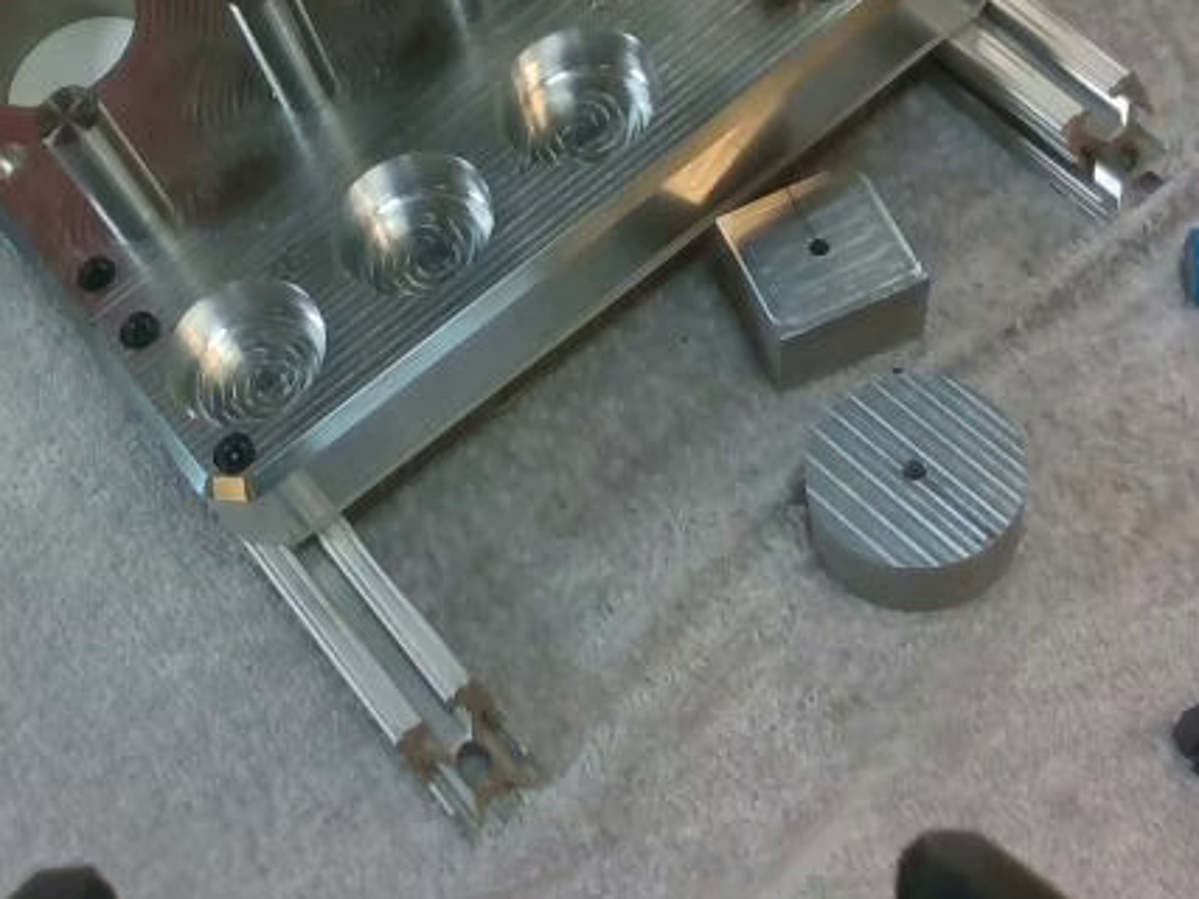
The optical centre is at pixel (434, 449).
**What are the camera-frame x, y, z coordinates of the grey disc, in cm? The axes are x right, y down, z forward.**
[11.1, 0.2, 39.6]

